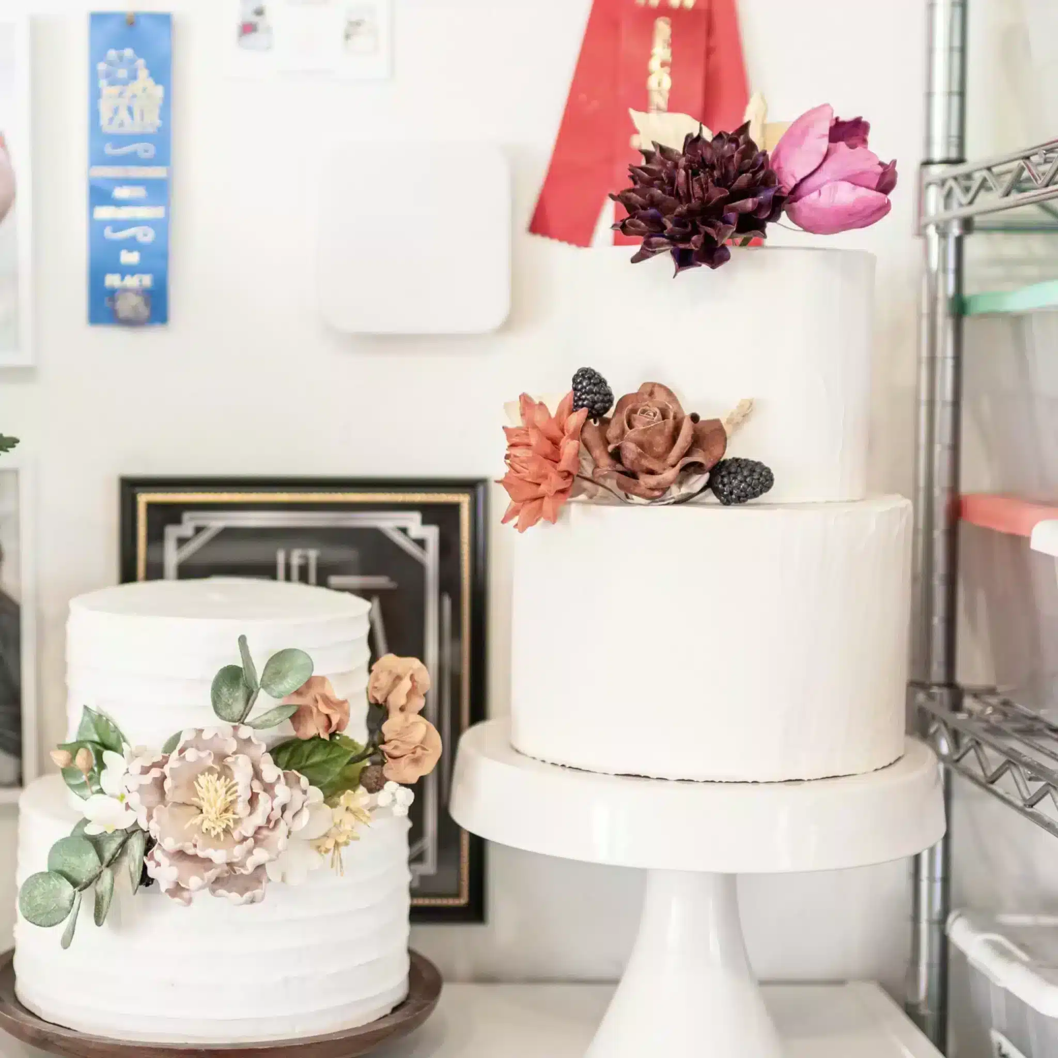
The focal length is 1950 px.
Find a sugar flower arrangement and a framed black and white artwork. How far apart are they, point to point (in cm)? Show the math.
Sugar flower arrangement: at (234, 788), depth ≈ 100.0 cm
Framed black and white artwork: at (368, 564), depth ≈ 123.1 cm
Gap in the image plane ≈ 12.1 cm
Depth gap = 123.1 - 100.0 = 23.1 cm
Distance = √(gap in the image plane² + depth gap²) = √(12.1² + 23.1²) = 26.1 cm
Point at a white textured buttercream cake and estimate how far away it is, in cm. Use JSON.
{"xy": [711, 532], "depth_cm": 99.1}
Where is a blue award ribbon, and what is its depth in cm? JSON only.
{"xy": [130, 169], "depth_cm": 121.4}
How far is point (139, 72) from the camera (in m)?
1.210
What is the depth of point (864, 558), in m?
1.011
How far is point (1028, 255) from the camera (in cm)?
122.7
